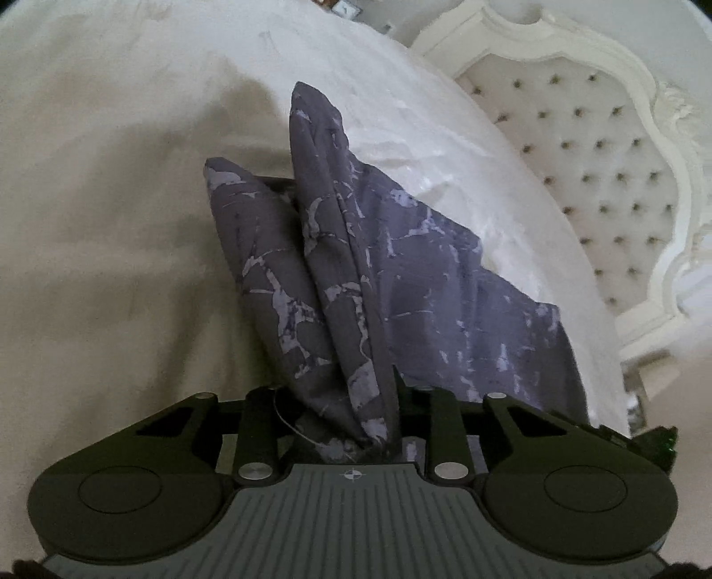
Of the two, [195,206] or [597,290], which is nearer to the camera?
[195,206]

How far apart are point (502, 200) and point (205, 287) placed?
2.485 ft

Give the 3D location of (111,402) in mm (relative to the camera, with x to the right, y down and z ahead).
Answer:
(-106, 46, 113)

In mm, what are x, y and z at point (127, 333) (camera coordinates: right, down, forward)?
(-107, 17, 131)

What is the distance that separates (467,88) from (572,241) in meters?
0.731

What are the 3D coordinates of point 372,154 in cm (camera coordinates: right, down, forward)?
(2.4, -17.5, 37.7)

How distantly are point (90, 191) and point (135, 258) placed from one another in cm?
5.3

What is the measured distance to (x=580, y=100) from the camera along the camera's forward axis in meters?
0.870

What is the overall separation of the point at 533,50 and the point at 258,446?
148.4 centimetres

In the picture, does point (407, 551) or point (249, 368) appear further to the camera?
point (249, 368)

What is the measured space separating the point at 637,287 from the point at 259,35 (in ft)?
4.969

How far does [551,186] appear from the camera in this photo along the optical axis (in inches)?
42.65

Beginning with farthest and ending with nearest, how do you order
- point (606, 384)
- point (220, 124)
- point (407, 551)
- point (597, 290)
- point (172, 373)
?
point (597, 290) > point (606, 384) > point (220, 124) > point (172, 373) > point (407, 551)

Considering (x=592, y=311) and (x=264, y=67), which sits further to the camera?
(x=592, y=311)

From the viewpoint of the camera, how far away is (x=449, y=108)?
0.811m

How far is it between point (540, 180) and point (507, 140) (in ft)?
0.691

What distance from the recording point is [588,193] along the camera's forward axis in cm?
100.7

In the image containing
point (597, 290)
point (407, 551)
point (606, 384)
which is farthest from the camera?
point (597, 290)

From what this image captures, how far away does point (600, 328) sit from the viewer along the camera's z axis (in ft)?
2.899

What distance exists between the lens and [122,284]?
13.7cm

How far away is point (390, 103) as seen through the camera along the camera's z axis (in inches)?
20.67

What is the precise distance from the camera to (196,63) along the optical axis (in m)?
0.229

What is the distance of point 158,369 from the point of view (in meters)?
0.134
